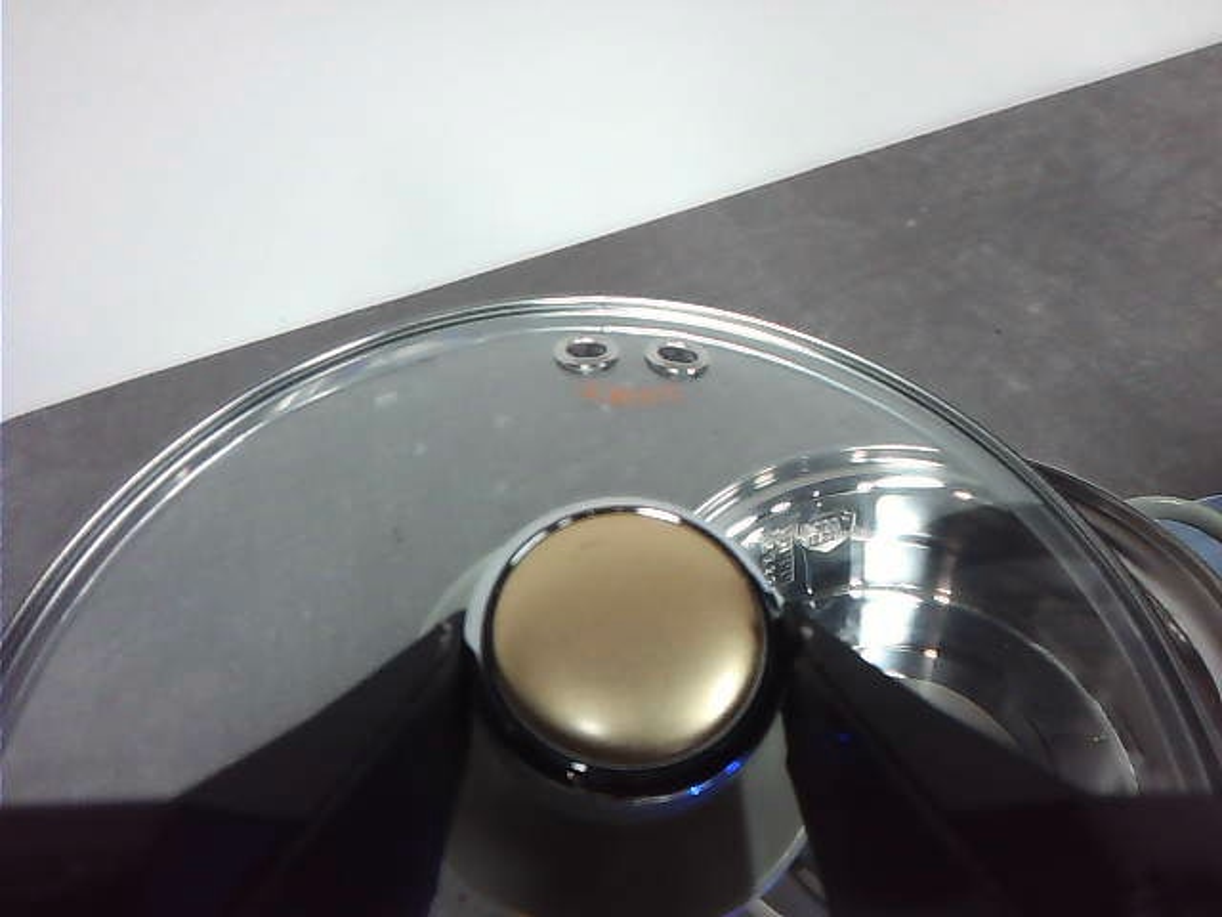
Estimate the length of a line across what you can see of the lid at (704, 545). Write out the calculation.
Actual size ≈ 21.1 cm
Edge pixels: (63, 552), (1094, 541)
Size in the image = sqrt((1094 - 63)^2 + (552 - 541)^2) = 1031 px
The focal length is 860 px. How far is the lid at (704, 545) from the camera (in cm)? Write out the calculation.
Depth = focal length * actual size / size in the image = 860 * 21.1 / 1031 = 17.6 cm
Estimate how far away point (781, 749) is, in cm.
12.2
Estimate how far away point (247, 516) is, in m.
0.181
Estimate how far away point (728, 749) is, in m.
0.108
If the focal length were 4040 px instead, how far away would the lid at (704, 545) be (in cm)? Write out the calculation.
Depth = focal length * actual size / size in the image = 4040 * 21.1 / 1031 = 82.7 cm
